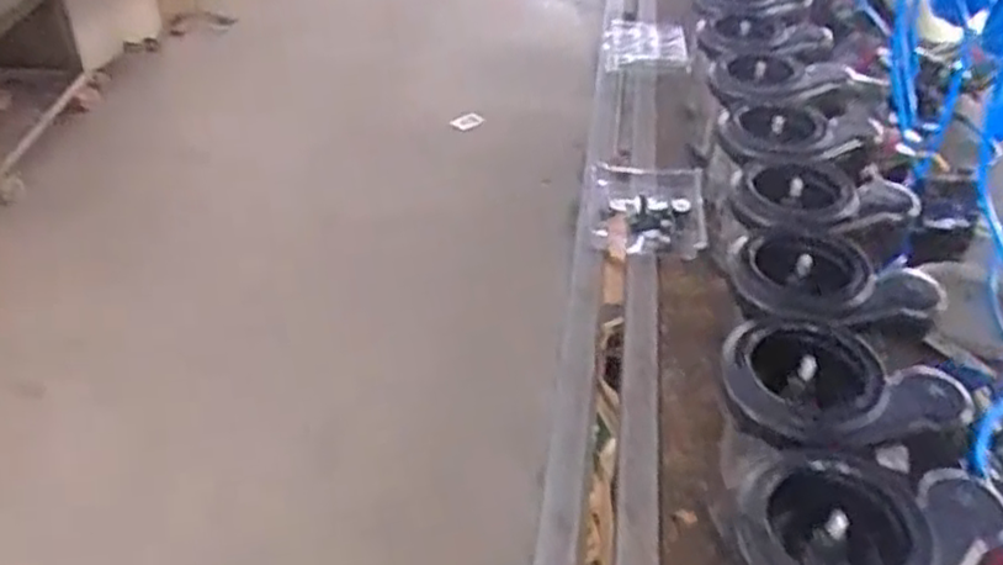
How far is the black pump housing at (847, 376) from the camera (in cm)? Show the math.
Edge pixels: (723, 391), (968, 391)
Physical span: about 18.4 cm
Span in pixels = 968 - 723 = 245 px
Focal length: about 810 px
Depth = focal length * physical span / span in pixels = 810 * 18.4 / 245 = 60.8 cm
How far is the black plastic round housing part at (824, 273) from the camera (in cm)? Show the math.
Edge pixels: (729, 266), (945, 293)
Physical span: about 18.9 cm
Span in pixels = sqrt((945 - 729)^2 + (293 - 266)^2) = 218 px
Depth = focal length * physical span / span in pixels = 810 * 18.9 / 218 = 70.2 cm
